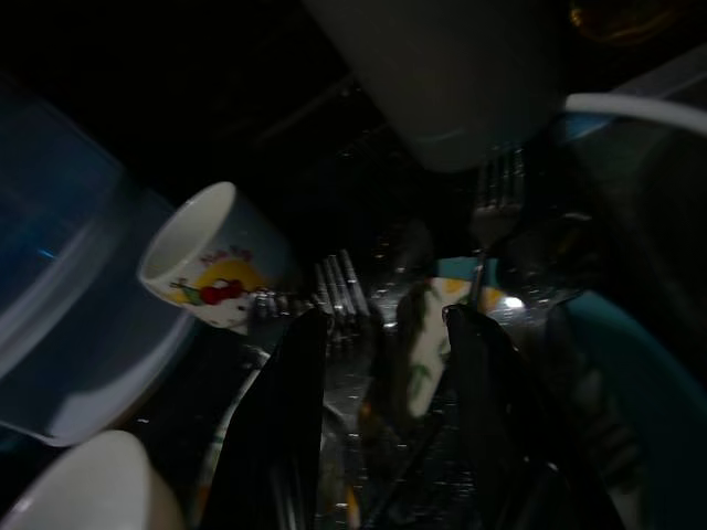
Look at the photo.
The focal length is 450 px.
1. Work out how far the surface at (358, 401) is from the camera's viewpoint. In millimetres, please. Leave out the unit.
184
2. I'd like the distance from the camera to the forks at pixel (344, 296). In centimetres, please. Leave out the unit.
22.2
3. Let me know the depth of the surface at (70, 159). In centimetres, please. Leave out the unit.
32.7
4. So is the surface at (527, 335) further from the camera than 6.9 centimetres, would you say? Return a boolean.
True
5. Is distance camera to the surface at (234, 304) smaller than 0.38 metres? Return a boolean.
True
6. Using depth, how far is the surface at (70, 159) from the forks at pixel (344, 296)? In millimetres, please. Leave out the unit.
245
